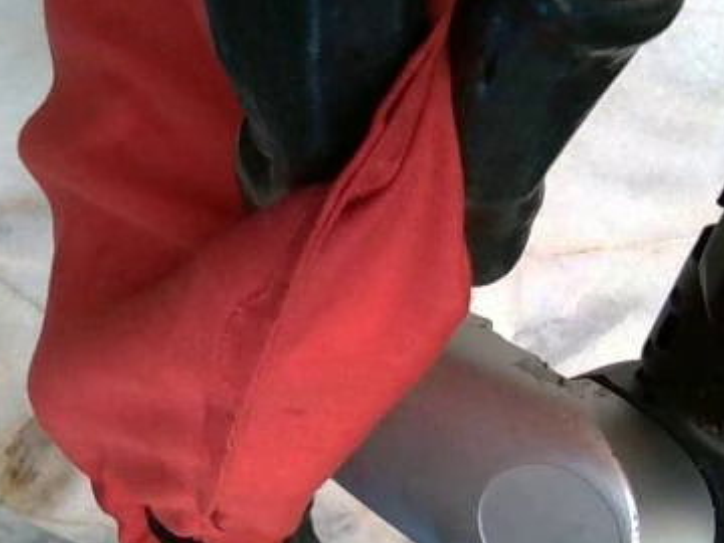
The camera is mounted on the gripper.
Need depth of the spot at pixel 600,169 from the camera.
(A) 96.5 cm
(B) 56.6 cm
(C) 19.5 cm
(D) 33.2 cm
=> (A)
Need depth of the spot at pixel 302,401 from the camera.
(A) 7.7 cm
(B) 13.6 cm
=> (A)
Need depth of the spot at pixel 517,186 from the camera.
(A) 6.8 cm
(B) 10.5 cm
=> (A)
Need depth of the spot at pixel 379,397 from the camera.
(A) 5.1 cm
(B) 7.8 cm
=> (B)
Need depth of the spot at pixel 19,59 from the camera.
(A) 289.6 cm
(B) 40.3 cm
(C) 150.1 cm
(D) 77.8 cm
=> (D)
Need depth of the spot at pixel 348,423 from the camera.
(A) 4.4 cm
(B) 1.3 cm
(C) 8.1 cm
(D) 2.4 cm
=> (C)
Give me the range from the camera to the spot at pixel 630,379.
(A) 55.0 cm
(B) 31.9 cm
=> (B)
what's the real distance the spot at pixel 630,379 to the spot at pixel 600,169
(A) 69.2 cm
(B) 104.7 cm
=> (A)
